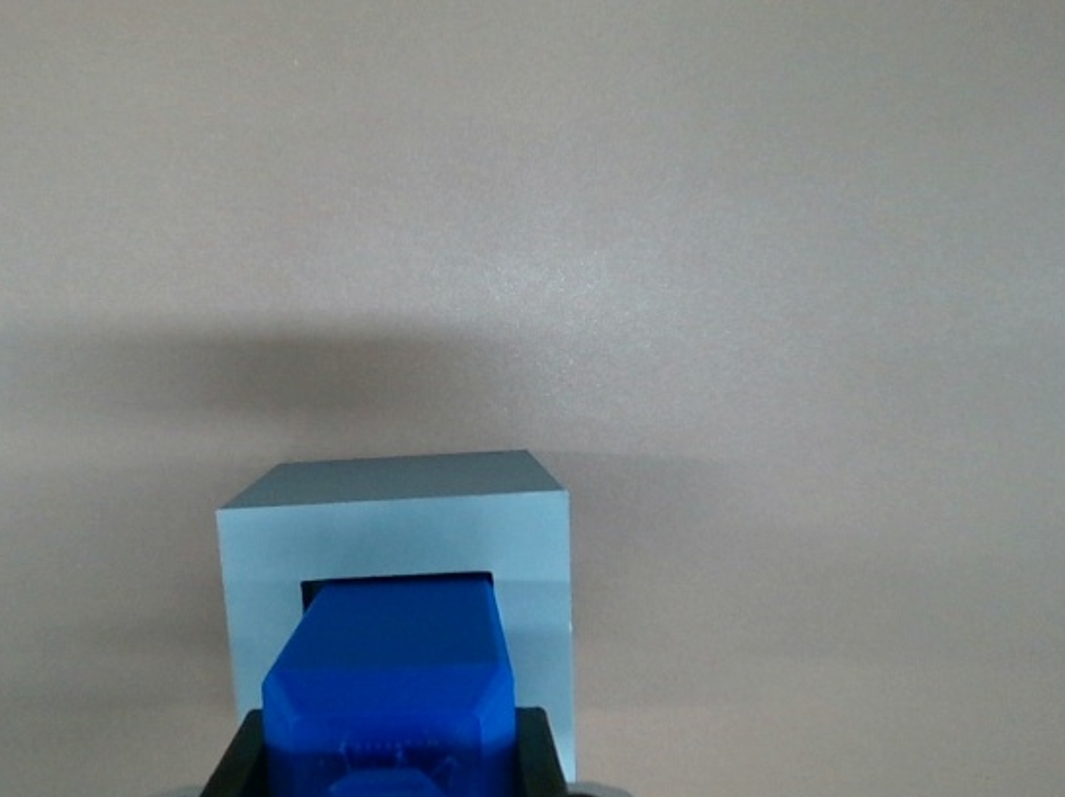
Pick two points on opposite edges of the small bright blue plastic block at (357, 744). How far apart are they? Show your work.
Actual size ≈ 4.3 cm
Opposite edges: (267, 749), (513, 737)
Size in pixels = √((513 − 267)² + (749 − 737)²) = 246 px
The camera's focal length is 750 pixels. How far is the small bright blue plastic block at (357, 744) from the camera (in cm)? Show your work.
Distance = focal length × actual size / size in pixels = 750 × 4.3 / 246 = 13.1 cm
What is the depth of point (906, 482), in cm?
27.0
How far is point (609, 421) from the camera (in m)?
0.264
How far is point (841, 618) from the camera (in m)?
0.277
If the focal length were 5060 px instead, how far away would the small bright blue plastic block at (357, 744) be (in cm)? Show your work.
Distance = focal length × actual size / size in pixels = 5060 × 4.3 / 246 = 88.4 cm
